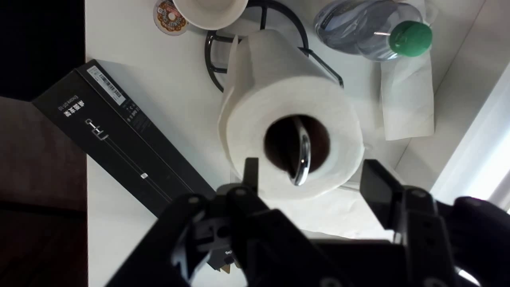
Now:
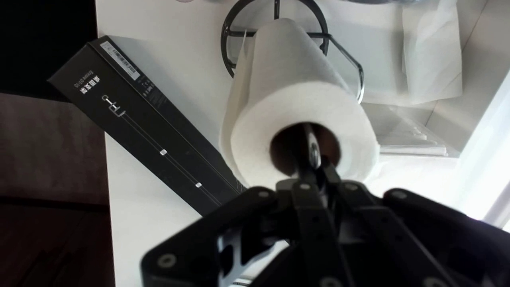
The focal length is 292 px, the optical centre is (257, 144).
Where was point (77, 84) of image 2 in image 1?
[61, 107]
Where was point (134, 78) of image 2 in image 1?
[119, 103]
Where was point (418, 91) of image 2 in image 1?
[394, 128]
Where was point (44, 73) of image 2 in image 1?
[30, 76]
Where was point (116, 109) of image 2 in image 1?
[99, 133]
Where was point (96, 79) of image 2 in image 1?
[81, 103]
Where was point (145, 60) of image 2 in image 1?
[131, 84]
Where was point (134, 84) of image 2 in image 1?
[118, 110]
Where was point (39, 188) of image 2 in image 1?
[16, 191]
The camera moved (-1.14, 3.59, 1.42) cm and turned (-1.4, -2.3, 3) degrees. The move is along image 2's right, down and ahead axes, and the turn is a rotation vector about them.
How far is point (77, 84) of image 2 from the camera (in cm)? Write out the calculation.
Match in image 1: (61, 107)
Lens distortion: small
Corrected for the turn = (61, 107) rotated by (1.4, 2.3, -3) degrees = (75, 111)
Parallax in y = 111 - 84 = 27 px
Pixels from centre = 111 - 144 = -33 px
Depth = (focal length · move down - pixels from centre · move ahead) / parallax = (292 · 3.59 - (-33) · 1.42) / 27 = (1048.28 - (-46.86)) / 27 = 1095.14 / 27 = 40.6 cm
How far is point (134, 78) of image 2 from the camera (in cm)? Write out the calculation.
Match in image 1: (119, 103)
Lens distortion: small
Corrected for the turn = (119, 103) rotated by (1.4, 2.3, -3) degrees = (131, 103)
Parallax in y = 103 - 78 = 25 px
Pixels from centre = 103 - 144 = -41 px
Depth = (focal length · move down - pixels from centre · move ahead) / parallax = (292 · 3.59 - (-41) · 1.42) / 25 = (1048.28 - (-58.22)) / 25 = 1106.5 / 25 = 44.3 cm
